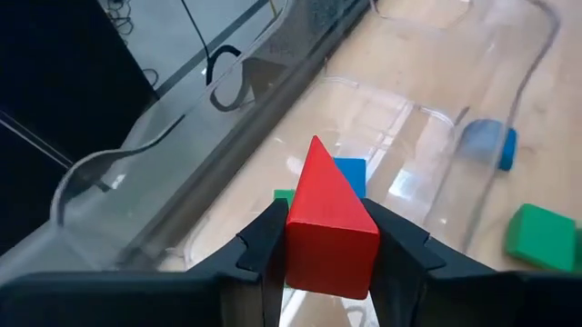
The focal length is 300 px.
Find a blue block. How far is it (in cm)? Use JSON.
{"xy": [352, 166], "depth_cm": 21.3}
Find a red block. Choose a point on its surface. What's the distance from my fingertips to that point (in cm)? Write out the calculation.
Where the fingertips would meet: at (320, 217), depth: about 11.0 cm
Red block: at (332, 235), depth: about 8.0 cm
Ahead = object depth - fingertip depth = 8.0 - 11.0 = -3.0 cm
Right of the fingertips: about 0.0 cm
Down from the fingertips: about 0.0 cm
Straight-line distance = sqrt(ahead^2 + right^2 + down^2) = sqrt((-3.0)^2 + 0.0^2 + 0.0^2) = 3.0 cm
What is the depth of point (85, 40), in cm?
111.2
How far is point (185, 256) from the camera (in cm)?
21.5
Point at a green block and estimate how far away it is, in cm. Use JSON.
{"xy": [540, 236], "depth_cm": 18.3}
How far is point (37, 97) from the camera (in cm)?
96.9
